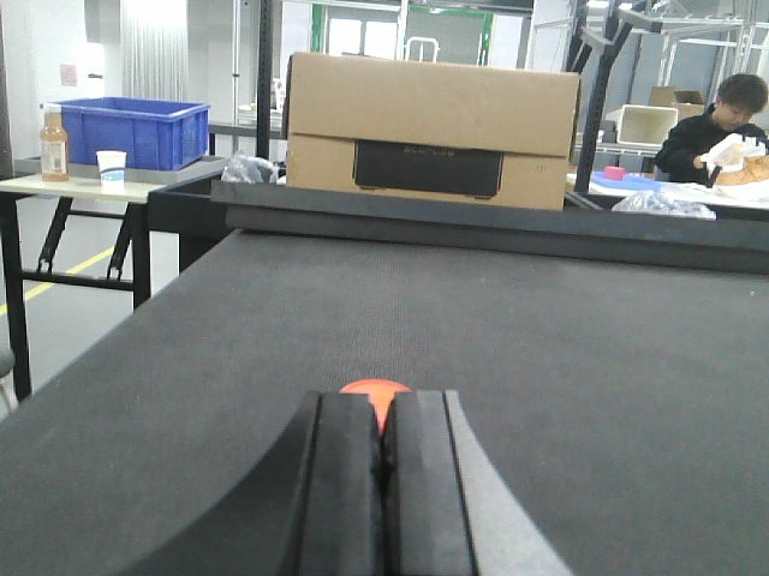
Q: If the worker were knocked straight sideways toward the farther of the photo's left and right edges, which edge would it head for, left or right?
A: left
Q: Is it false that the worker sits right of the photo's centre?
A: no
